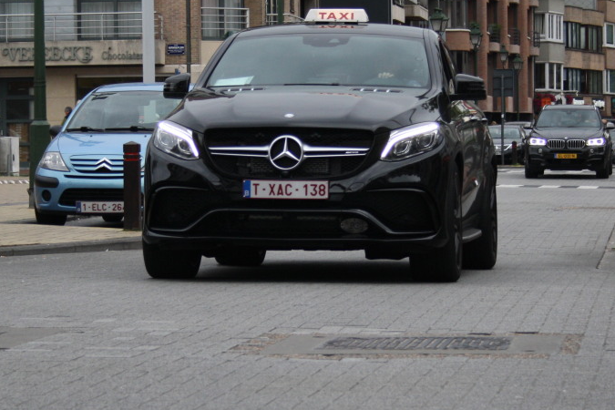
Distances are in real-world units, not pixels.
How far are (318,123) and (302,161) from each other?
0.28m

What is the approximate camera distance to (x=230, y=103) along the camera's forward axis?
11789mm

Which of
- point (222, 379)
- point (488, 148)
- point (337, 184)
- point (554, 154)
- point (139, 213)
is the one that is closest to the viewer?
point (222, 379)

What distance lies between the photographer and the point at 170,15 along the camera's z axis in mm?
57314

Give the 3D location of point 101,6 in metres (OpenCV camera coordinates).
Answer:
(-7.10, -6.84, 57.50)

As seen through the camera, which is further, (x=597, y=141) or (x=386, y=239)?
(x=597, y=141)

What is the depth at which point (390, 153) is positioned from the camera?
37.6ft

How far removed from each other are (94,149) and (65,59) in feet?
128

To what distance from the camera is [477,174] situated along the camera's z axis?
43.9ft

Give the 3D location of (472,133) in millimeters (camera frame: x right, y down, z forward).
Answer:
(1305, -567, 13314)

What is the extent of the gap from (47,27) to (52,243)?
141 feet

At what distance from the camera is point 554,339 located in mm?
8637

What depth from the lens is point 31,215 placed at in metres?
21.2

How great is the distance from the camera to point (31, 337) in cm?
894

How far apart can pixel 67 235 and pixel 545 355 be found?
9670 mm

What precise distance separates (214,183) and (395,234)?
1292 millimetres

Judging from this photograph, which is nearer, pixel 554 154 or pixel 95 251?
pixel 95 251

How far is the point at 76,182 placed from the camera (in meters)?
18.6

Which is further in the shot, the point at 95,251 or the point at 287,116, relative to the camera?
the point at 95,251

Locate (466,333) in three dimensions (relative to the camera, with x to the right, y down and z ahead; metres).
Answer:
(0.84, 0.68, 8.91)

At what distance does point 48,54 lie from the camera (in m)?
57.7

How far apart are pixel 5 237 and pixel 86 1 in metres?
41.7

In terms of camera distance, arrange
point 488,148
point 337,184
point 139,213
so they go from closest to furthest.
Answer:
point 337,184 < point 488,148 < point 139,213
